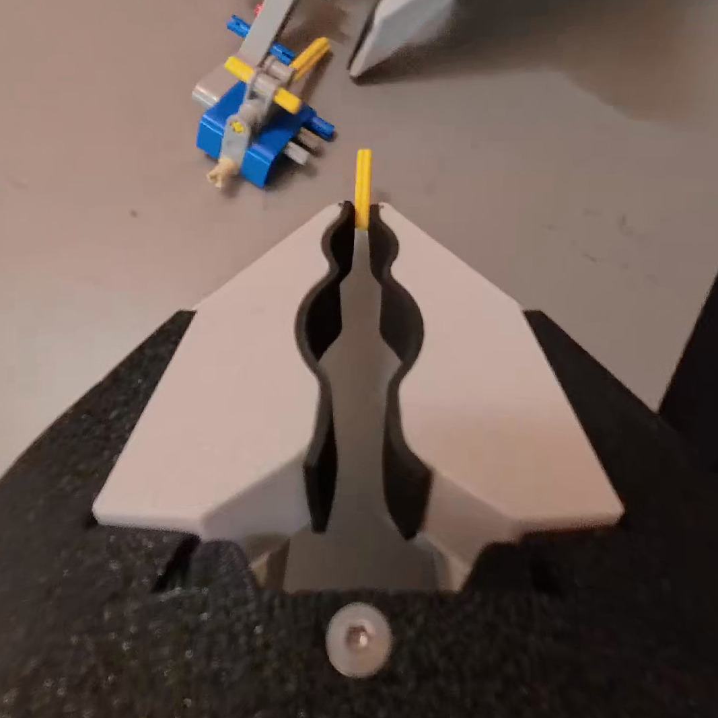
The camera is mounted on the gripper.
Input: what is distance of the short yellow axle near (363, 184) to the camera
Measure in cm. Digits only.
Output: 14.4
Input: Which of pixel (527, 417) and the table near (68, 40) is the camera farther from?
Output: table near (68, 40)
Input: Distance from camera to pixel (147, 590): does it exceed 10 cm?
Output: No
Input: Does pixel (90, 505) appear closer to the camera than pixel (622, 83) in this picture?
Output: Yes
Input: Camera-to-pixel (391, 395) range? Measure in cm. Digits only.
Output: 8.3
Input: Camera-to-pixel (654, 50) range? Measure in cm. Digits only.
Output: 18.8
